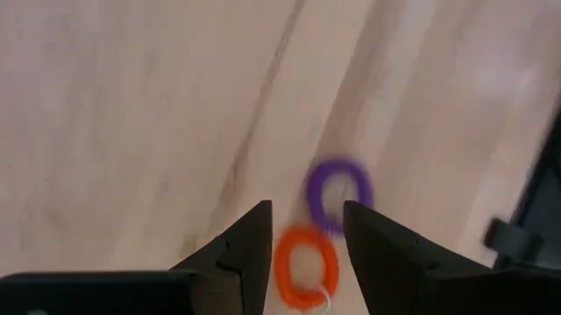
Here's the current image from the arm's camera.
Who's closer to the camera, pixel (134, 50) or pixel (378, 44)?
pixel (134, 50)
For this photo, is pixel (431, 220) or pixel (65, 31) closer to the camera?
pixel (65, 31)
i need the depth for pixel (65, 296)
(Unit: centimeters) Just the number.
3.5
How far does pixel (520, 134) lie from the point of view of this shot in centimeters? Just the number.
23.1
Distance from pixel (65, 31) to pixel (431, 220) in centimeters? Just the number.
26.7
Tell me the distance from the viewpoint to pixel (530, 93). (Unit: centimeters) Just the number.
23.0
